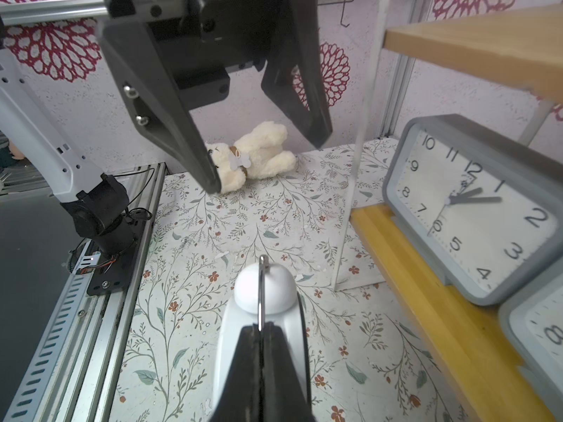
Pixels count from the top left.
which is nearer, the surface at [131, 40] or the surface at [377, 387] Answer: Looks like the surface at [131, 40].
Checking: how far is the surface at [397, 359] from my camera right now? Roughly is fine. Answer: Depth: 34 cm.
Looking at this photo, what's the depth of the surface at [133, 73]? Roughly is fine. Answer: Approximately 10 cm.
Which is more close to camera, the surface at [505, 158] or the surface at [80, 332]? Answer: The surface at [505, 158] is the nearer one.
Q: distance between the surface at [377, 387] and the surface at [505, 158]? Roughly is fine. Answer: The distance is about 28 cm.
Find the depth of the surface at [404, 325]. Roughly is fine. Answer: Close to 37 cm.
